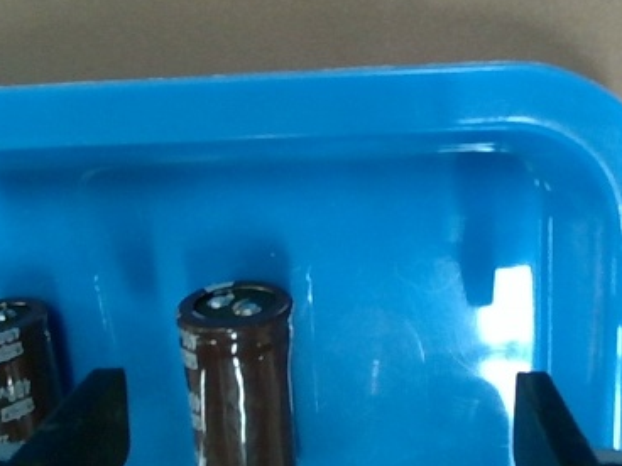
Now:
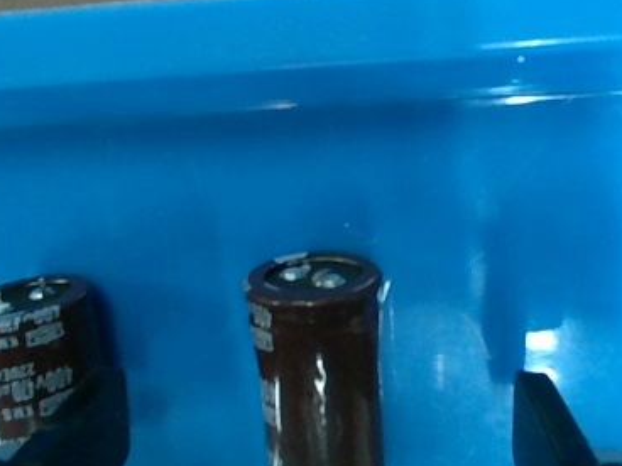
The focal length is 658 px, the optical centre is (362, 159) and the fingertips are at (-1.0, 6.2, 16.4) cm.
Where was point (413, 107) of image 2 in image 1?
[325, 161]
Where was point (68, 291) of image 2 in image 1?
[27, 313]
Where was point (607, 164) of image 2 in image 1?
[488, 211]
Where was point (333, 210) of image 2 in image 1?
[257, 244]
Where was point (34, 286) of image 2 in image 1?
out of view
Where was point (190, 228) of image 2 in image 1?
[133, 259]
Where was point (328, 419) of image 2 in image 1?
[244, 425]
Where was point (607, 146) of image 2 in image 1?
[489, 196]
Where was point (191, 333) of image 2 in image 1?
[134, 349]
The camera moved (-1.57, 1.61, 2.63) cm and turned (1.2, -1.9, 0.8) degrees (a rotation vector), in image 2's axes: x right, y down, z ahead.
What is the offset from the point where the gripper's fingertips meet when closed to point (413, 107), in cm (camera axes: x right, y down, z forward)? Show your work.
Same point in image 1: (325, 161)
Lens distortion: small
Corrected for the turn = (325, 161) rotated by (-1.2, 1.9, -0.8) degrees = (347, 175)
Parallax in y = 175 - 107 = 68 px
Pixels from centre = 175 - 159 = 16 px
Depth = (focal length * move down - pixels from centre * move ahead) / parallax = (658 * 1.61 - 16 * 2.63) / 68 = (1059.38 - 42.08) / 68 = 1017.3 / 68 = 15.0 cm
Right of the camera = (x - centre x) * depth / focal length = (413 - 362) * 15.0 / 658 = 1.2 cm
Down from the camera = (y - centre y) * depth / focal length = (107 - 159) * 15.0 / 658 = -1.2 cm
From the fingertips = (right, down, depth) - fingertips = (1.2, -1.2, 15.0) - (-1.0, 6.2, 16.4) = (2.2, -7.4, -1.4) cm
Between the fingers? no
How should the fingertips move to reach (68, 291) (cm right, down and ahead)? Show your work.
Same point in image 1: (27, 313)
Lens distortion: small
Corrected for the turn = (27, 313) rotated by (-1.2, 1.9, -0.8) degrees = (55, 329)
Parallax in y = 329 - 291 = 38 px
Pixels from centre = 329 - 159 = 170 px
Depth = (focal length * move down - pixels from centre * move ahead) / parallax = (658 * 1.61 - 170 * 2.63) / 38 = (1059.38 - 447.1) / 38 = 612.28 / 38 = 16.1 cm
Right of the camera = (x - centre x) * depth / focal length = (68 - 362) * 16.1 / 658 = -7.2 cm
Down from the camera = (y - centre y) * depth / focal length = (291 - 159) * 16.1 / 658 = 3.2 cm
From the fingertips = (right, down, depth) - fingertips = (-7.2, 3.2, 16.1) - (-1.0, 6.2, 16.4) = (-6.2, -3.0, -0.3) cm
Between the fingers? no
